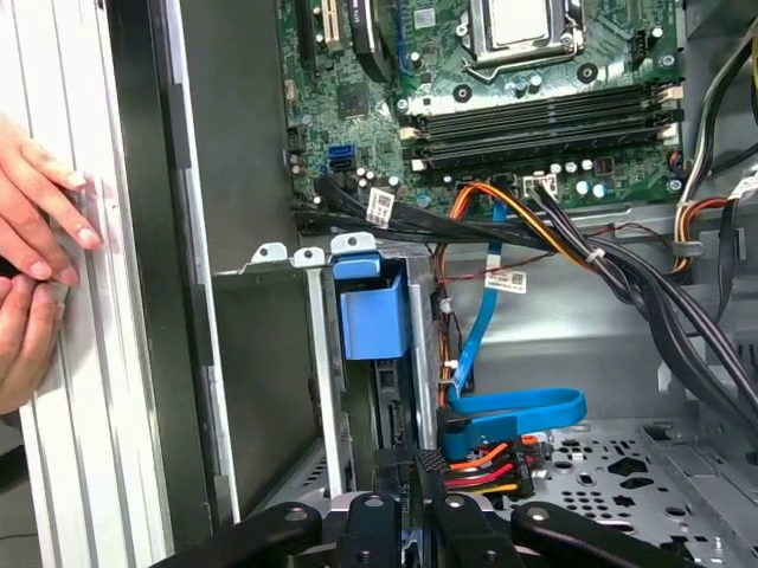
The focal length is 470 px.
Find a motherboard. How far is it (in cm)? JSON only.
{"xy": [417, 99], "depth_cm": 30.6}
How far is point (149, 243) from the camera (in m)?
0.177
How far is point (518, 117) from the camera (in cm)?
28.8
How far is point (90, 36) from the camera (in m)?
0.378
